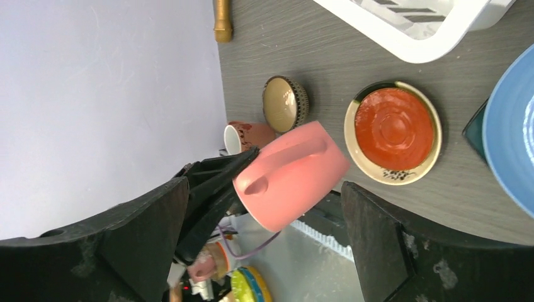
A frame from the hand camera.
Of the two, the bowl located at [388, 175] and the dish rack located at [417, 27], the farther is the bowl.
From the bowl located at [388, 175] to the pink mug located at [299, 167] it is 8.7 inches.
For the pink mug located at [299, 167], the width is 4.0 inches.
